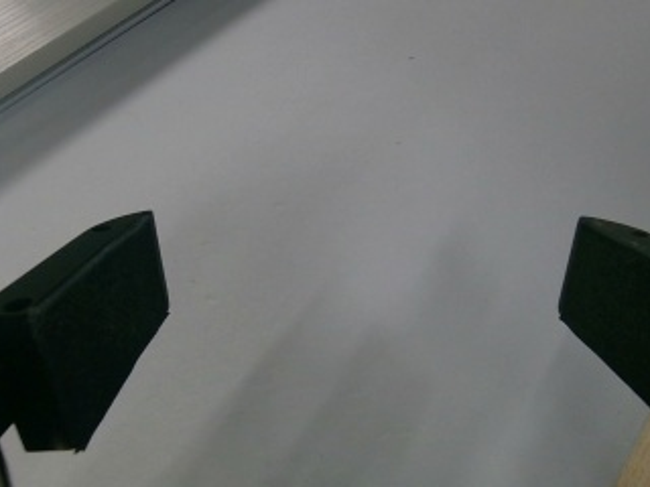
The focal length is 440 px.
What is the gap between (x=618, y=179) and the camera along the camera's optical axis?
0.16m

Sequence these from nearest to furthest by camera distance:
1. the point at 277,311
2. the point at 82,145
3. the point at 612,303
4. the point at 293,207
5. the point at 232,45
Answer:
the point at 612,303
the point at 277,311
the point at 293,207
the point at 82,145
the point at 232,45

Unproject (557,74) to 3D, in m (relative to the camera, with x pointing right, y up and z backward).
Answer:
(0.102, 0.074, -0.190)

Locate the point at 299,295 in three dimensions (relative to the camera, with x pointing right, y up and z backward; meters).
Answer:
(-0.008, -0.017, -0.146)

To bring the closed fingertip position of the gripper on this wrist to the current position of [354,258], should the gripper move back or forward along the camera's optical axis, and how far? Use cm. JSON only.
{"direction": "forward", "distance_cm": 4.0}

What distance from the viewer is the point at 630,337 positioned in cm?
7.7

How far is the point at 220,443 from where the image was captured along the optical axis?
0.12 meters

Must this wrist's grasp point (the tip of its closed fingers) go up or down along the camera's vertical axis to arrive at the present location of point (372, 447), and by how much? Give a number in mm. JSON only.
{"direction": "down", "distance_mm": 54}

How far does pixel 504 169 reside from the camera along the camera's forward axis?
0.17 metres

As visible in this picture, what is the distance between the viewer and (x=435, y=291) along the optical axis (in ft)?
0.47

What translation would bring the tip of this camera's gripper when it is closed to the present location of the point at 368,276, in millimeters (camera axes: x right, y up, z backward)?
(3, -9, -36)

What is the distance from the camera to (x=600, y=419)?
121 mm

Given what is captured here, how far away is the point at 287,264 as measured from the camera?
0.15 metres

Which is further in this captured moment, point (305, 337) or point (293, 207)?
point (293, 207)

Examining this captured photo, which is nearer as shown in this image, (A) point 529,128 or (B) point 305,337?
(B) point 305,337

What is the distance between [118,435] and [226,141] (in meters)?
0.11

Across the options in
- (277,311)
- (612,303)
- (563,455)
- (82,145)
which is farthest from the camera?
(82,145)

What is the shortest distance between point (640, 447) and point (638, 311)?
6.8 cm

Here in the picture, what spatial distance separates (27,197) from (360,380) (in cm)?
14.8

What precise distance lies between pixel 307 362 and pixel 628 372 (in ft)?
0.28

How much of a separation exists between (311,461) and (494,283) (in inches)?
3.11

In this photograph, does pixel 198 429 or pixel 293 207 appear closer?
pixel 198 429

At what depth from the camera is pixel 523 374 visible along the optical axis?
5.06 inches

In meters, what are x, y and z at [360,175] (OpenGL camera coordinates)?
(0.014, 0.026, -0.169)

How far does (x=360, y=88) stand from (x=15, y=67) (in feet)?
0.50

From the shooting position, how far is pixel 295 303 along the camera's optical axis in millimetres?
145

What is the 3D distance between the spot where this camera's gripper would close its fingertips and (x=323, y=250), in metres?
0.04
